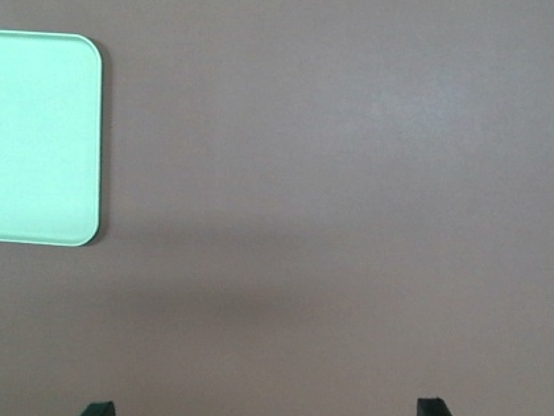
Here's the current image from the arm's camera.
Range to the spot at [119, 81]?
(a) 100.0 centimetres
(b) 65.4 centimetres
(b)
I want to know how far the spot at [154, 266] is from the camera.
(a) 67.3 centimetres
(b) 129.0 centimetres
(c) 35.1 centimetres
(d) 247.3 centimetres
(a)
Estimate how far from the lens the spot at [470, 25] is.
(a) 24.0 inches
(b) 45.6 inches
(a)
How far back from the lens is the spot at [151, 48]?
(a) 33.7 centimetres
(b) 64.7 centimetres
(b)
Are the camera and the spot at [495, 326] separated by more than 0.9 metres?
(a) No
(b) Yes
(a)
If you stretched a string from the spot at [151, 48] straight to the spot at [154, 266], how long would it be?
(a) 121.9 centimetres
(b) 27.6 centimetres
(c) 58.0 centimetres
(b)
